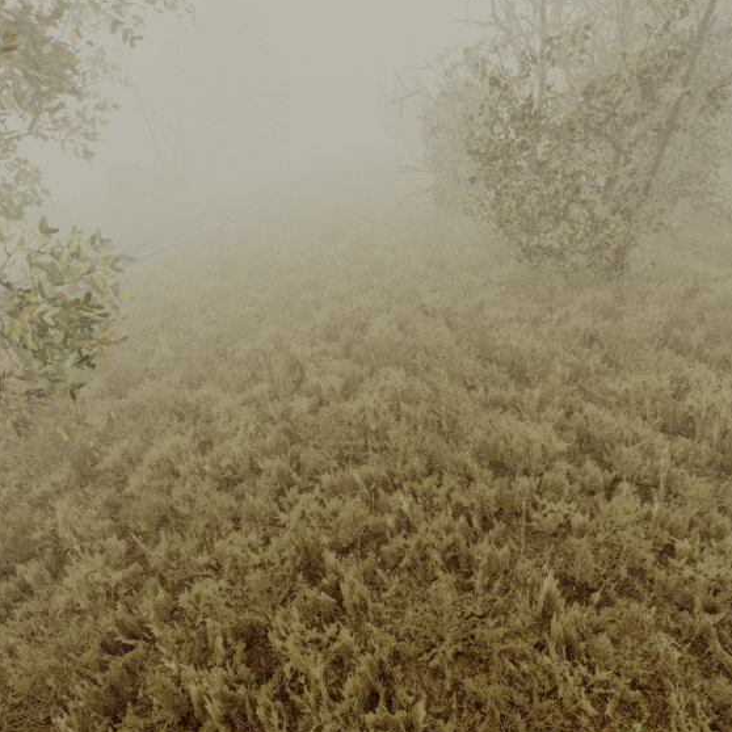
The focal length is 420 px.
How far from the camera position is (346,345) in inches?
291

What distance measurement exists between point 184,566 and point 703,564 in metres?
4.11

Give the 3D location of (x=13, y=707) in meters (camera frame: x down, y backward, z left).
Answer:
(2.65, -3.29, 2.75)

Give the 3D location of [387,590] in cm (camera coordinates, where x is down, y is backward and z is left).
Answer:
(193, -370, -18)

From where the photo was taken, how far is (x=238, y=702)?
305cm

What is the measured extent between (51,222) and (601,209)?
1282 inches

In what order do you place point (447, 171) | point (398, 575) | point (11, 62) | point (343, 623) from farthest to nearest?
1. point (447, 171)
2. point (11, 62)
3. point (398, 575)
4. point (343, 623)

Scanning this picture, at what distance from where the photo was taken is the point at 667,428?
15.9ft

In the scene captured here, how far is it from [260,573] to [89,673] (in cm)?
143

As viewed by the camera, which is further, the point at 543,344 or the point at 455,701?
the point at 543,344

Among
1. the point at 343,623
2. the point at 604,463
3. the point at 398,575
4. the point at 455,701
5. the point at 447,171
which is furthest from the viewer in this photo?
the point at 447,171

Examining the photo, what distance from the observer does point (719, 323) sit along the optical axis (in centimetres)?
574

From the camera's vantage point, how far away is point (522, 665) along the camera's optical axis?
3.12 m

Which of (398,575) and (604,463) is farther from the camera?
(604,463)

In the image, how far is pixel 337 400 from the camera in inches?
239

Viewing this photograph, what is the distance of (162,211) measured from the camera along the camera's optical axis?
27.5 m

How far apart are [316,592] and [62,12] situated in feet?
23.8

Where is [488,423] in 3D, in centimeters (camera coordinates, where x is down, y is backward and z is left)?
(63, -476, -136)

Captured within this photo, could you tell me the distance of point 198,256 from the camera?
46.3 ft

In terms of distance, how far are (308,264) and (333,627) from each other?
959 cm

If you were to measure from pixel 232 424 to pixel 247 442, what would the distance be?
2.08 feet

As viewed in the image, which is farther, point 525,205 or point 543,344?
point 525,205
